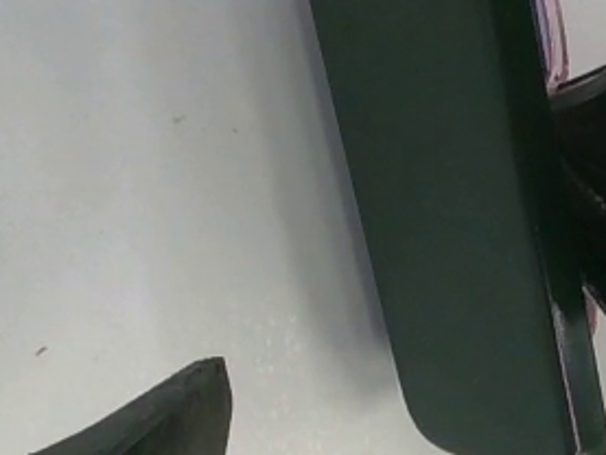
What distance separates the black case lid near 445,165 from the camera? Roughly 21.2 cm from the viewpoint.
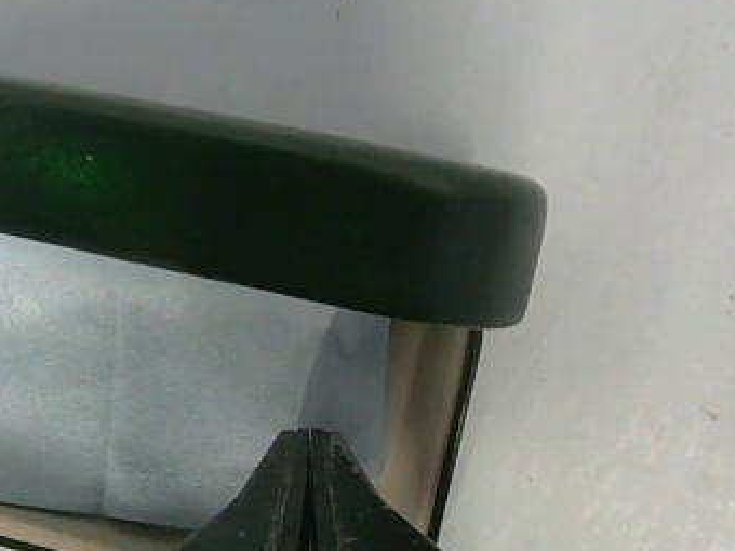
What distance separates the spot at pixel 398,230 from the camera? Roughly 9.9 cm from the viewpoint.
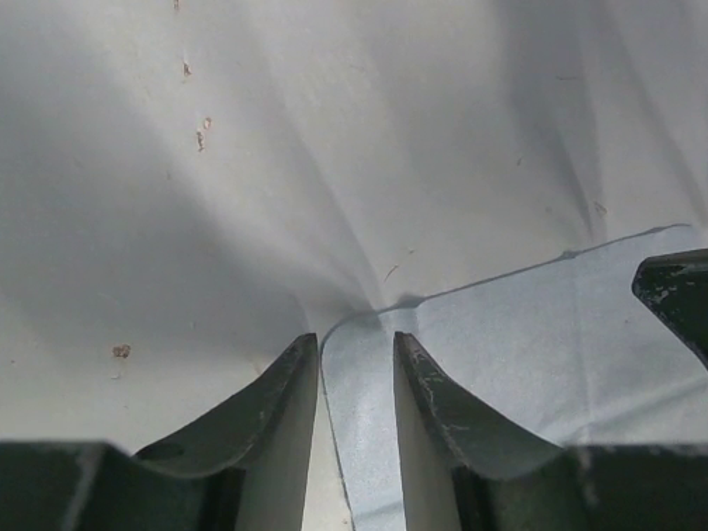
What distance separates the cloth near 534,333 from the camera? Roughly 17.2 cm from the viewpoint.
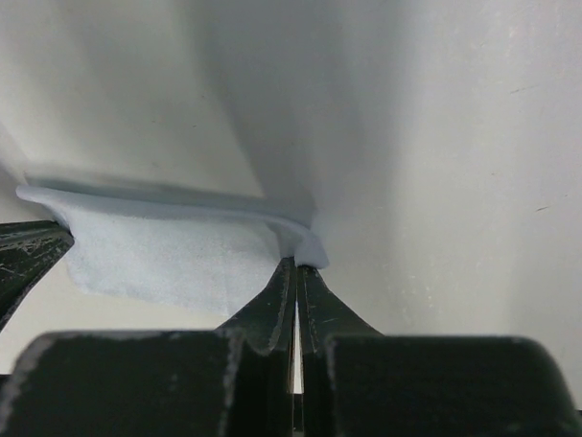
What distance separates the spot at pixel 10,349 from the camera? Roughly 28.2 cm from the viewpoint.
